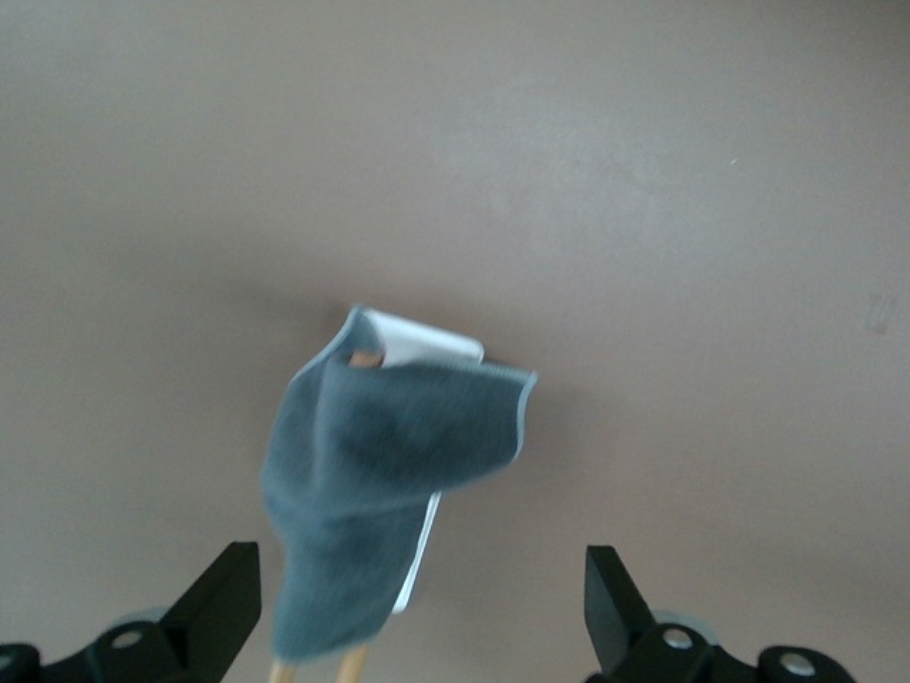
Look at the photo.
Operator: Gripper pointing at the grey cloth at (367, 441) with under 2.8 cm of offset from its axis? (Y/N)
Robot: N.
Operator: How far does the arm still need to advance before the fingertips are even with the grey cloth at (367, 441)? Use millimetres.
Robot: 130 mm.
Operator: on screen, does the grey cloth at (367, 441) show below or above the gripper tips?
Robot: Above.
